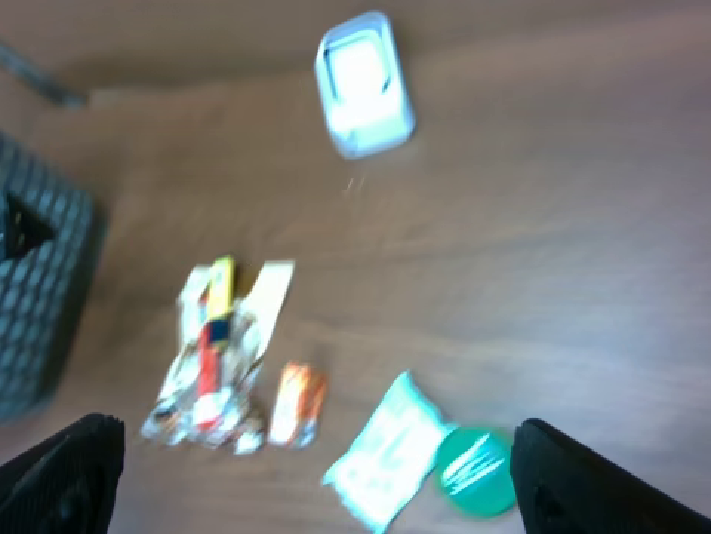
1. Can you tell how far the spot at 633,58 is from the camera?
20.3 inches
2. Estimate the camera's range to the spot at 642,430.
16.2 inches
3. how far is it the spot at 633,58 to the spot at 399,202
11.0 inches
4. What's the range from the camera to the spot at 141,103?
32.2 inches
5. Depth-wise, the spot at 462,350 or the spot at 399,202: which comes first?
the spot at 462,350
